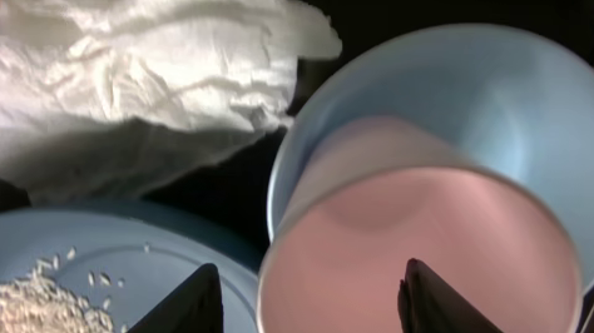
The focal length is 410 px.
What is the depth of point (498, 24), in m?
0.16
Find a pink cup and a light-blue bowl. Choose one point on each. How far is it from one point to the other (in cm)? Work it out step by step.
Pink cup: at (396, 200), depth ~ 17.9 cm
Light-blue bowl: at (481, 81), depth ~ 15.5 cm
Offset in the image plane ~ 5.6 cm
Depth offset = 17.9 - 15.5 = 2.4 cm
Total distance = sqrt(offset in the image plane**2 + depth offset**2) = sqrt(5.6**2 + 2.4**2) = 6.1 cm
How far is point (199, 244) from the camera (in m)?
0.14
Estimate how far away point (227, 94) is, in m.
0.14
